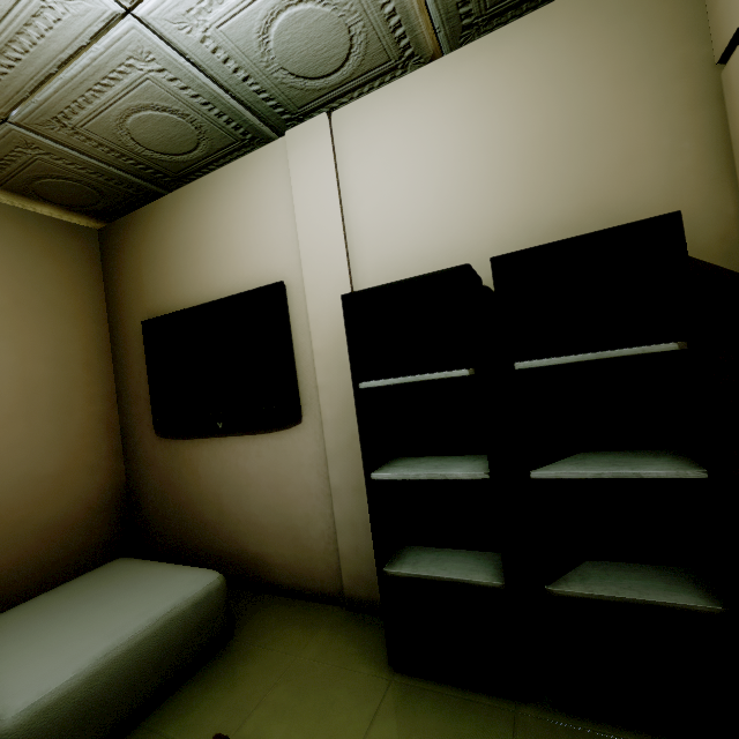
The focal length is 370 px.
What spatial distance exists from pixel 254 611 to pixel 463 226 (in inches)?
97.1

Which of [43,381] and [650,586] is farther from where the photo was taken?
[43,381]

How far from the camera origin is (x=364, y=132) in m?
1.99

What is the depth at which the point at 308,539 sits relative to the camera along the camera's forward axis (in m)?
2.23

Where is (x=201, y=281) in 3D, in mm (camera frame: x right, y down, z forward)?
(-1158, -609, 2547)

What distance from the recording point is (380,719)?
1.41 meters

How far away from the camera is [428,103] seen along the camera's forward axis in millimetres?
1837

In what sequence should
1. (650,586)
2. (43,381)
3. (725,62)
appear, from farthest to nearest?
(43,381) → (725,62) → (650,586)

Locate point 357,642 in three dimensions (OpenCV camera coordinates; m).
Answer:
(-0.06, 1.36, 1.84)

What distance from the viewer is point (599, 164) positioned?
1540mm

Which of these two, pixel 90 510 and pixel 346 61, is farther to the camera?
pixel 90 510

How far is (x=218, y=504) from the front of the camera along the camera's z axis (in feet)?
8.35

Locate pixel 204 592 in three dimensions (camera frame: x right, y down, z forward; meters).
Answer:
(-0.83, 1.12, 1.86)

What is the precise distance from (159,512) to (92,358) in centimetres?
130

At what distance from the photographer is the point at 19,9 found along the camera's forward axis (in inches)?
53.4

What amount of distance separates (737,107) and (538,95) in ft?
2.30

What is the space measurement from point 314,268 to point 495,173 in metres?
1.04

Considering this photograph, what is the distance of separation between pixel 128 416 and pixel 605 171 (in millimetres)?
3434

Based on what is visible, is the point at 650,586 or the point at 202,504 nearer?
the point at 650,586

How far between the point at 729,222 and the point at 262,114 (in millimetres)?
2198

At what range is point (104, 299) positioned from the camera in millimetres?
3016

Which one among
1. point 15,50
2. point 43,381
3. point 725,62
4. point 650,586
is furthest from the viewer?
point 43,381

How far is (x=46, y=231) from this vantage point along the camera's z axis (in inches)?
107
